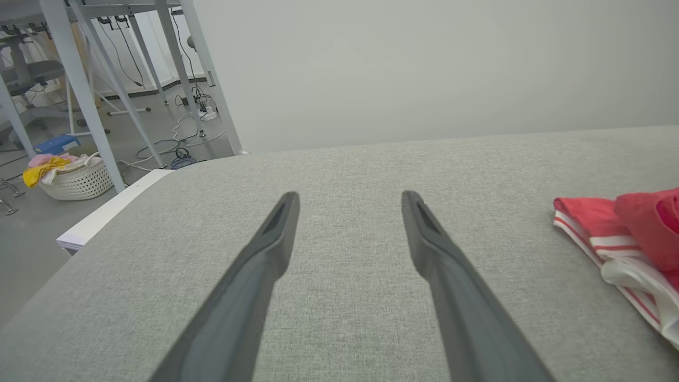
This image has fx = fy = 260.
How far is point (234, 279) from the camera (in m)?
0.065
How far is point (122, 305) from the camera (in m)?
0.219
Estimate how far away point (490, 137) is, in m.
0.408
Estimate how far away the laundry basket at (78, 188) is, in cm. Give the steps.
Actual span ≈ 12.6 cm
Endpoints: (70, 171), (84, 199)
Span in the image = √((84 - 70)² + (199 - 171)²) = 31 px
Depth = focal length × actual span / span in the image = 260 × 12.6 / 31 = 105.7 cm
